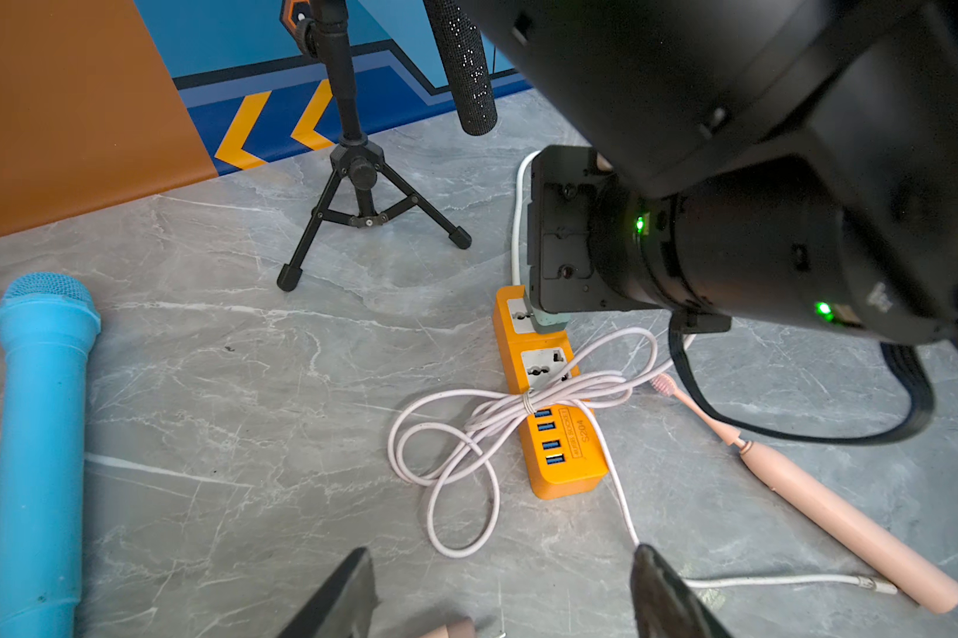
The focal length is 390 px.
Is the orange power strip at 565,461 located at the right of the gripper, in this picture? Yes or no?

Yes

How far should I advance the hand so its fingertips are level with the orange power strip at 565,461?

Approximately 13.4 centimetres

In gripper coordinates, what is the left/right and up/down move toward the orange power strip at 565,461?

Right by 4.0 centimetres, down by 9.2 centimetres

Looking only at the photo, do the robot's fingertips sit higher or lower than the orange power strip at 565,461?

Lower

